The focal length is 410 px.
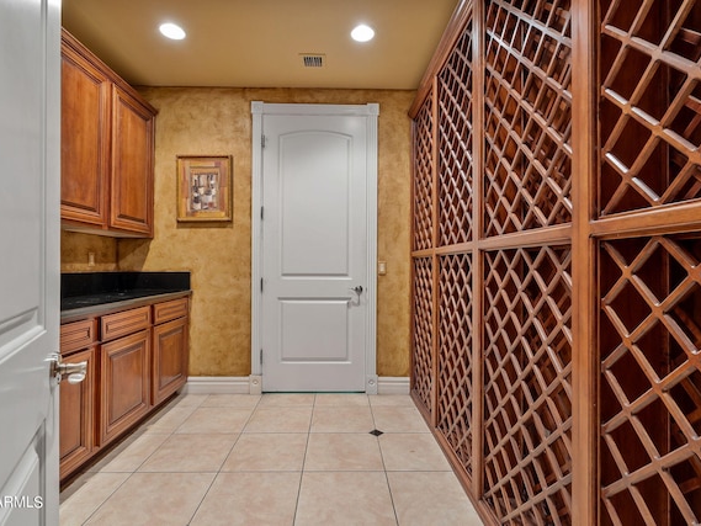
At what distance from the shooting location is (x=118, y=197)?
2.84 m

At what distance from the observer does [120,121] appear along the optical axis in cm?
285

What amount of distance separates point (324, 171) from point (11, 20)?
2.94 m

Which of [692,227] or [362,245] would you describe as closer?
[692,227]

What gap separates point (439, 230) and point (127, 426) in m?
2.30

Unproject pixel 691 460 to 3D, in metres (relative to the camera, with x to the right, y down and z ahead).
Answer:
(0.74, 0.43, 0.89)

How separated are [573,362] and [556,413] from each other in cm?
21

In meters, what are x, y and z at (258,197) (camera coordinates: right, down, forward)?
(-0.79, -0.55, 3.44)

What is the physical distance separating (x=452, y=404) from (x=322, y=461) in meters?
0.81

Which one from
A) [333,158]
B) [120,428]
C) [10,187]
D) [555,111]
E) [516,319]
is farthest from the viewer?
[333,158]

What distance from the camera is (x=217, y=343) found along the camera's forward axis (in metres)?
3.47

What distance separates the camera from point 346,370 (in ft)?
11.4

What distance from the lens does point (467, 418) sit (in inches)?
81.8

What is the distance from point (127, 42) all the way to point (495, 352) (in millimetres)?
3012

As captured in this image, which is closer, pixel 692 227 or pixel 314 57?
pixel 692 227

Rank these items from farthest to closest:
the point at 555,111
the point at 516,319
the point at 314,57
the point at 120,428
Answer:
1. the point at 314,57
2. the point at 120,428
3. the point at 516,319
4. the point at 555,111

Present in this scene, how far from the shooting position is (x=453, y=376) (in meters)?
2.32

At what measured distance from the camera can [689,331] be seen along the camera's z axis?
0.90 metres

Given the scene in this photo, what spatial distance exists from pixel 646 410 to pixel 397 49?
104 inches

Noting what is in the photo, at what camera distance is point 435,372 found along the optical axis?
8.67 ft

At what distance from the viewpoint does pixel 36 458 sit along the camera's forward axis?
68 cm

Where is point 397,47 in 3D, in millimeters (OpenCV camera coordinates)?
(323, -1485, 2795)

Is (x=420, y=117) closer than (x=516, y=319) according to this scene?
No
